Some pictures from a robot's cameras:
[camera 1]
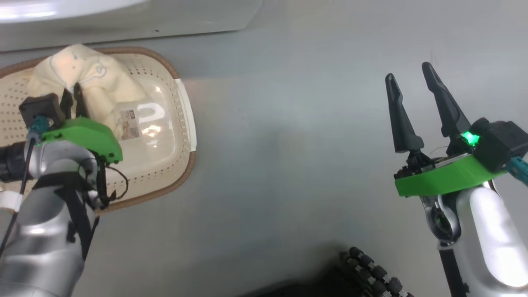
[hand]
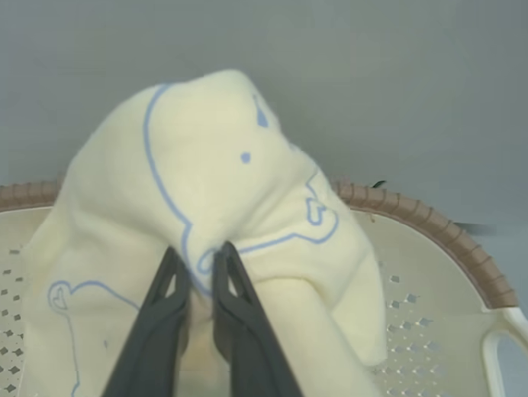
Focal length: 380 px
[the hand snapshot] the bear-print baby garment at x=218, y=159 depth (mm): 88
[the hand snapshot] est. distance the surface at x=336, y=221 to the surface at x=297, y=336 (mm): 39
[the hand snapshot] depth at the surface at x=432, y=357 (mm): 186
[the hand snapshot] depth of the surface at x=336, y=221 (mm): 117
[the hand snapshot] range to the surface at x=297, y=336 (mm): 92
